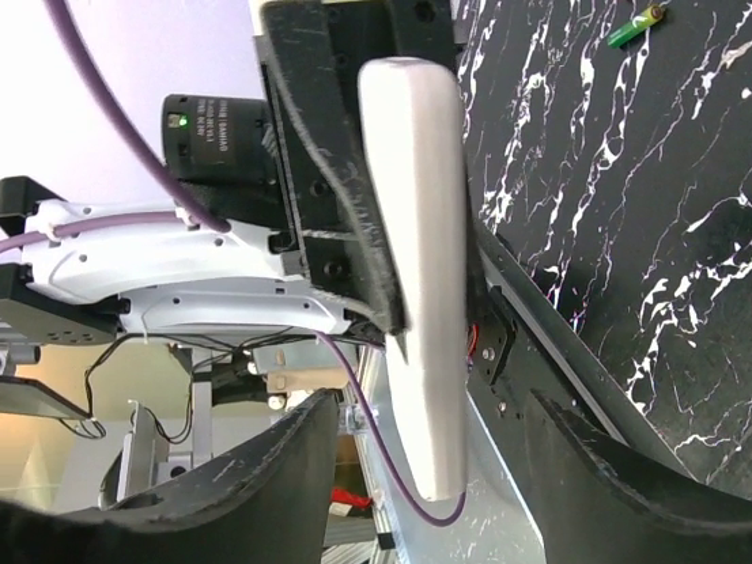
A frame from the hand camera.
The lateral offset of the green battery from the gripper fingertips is 134 mm to the right.
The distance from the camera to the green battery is 353 mm.
